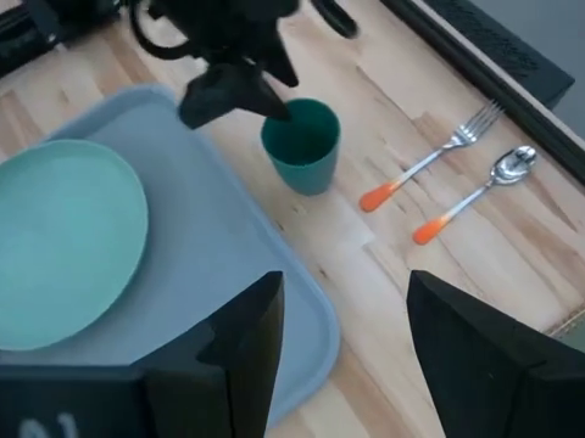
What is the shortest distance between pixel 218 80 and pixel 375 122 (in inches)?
10.20

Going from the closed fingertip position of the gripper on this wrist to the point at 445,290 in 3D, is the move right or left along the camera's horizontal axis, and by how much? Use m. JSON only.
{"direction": "right", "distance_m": 0.019}

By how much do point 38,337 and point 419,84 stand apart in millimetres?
546

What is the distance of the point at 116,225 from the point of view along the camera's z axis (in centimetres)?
48.8

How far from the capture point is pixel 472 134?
18.68 inches

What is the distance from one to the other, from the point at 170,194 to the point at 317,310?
0.770 feet

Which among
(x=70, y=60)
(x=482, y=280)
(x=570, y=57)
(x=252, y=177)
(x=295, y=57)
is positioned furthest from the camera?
(x=570, y=57)

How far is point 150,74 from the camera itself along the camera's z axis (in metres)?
0.573

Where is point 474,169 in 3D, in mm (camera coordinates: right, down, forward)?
(217, -59, 460)

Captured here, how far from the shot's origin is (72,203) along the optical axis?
51.0cm

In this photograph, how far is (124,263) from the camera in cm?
46.4

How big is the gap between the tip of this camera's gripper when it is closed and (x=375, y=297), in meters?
0.333

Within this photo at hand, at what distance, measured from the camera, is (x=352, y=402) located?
393mm

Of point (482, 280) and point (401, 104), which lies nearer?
point (482, 280)

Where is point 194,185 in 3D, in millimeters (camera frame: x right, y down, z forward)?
(-122, -42, 499)

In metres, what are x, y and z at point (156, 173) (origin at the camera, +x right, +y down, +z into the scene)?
(-0.173, -0.058, 0.512)

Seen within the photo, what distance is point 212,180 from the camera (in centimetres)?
49.7

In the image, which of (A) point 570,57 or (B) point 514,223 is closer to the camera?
(B) point 514,223

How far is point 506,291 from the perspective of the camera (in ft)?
1.341

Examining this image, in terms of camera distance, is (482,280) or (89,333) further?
(89,333)

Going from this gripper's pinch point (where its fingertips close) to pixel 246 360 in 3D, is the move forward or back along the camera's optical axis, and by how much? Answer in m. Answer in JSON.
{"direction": "back", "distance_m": 0.040}

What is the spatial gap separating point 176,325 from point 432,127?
38.5cm

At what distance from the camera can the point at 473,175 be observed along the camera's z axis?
458 mm

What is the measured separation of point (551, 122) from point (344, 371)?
375 mm

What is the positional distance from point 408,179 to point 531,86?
52.2 cm

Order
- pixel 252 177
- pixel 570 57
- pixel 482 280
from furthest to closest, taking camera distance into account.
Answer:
1. pixel 570 57
2. pixel 252 177
3. pixel 482 280

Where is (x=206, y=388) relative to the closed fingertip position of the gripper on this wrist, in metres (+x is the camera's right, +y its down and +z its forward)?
(-0.027, 0.003, -0.056)
